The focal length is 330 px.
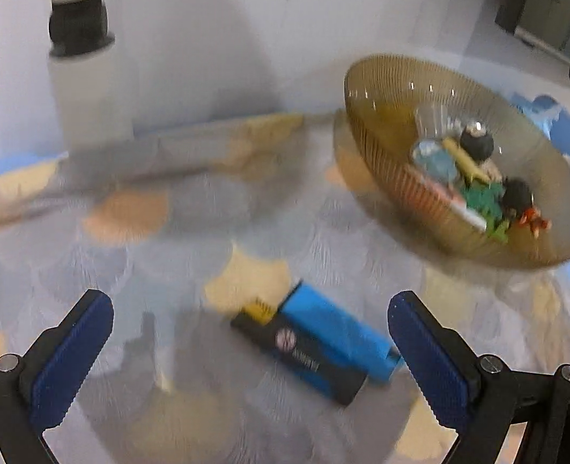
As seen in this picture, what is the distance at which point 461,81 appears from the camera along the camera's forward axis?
330 mm

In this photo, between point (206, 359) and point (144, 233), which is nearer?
point (206, 359)

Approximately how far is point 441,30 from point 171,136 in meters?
0.341

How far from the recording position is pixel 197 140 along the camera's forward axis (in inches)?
8.46

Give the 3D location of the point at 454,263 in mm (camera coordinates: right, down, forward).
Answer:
(137, 28, 241)

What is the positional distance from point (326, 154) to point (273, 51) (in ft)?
0.350

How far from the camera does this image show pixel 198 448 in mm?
138

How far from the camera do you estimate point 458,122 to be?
308 millimetres

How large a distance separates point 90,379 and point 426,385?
0.158 meters

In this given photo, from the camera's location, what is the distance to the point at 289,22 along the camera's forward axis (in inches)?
9.85

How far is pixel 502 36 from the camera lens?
1.152 ft

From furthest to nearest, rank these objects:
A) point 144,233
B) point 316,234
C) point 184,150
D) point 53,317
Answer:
point 316,234 > point 184,150 > point 144,233 > point 53,317

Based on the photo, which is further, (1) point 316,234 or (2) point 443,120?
(2) point 443,120

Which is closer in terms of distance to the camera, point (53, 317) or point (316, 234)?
point (53, 317)

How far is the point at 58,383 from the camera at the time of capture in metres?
0.064

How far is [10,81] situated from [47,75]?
35mm

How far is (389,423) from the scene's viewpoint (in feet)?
0.530

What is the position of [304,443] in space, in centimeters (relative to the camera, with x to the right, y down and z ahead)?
(1.3, 11.3, 15.0)

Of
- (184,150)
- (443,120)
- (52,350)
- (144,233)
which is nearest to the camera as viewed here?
(52,350)

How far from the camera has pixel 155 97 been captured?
0.839 ft

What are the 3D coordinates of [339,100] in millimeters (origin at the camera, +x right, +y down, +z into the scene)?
(64, -144, 344)

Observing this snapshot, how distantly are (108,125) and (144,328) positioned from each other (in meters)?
0.123

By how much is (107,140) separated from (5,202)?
84 millimetres
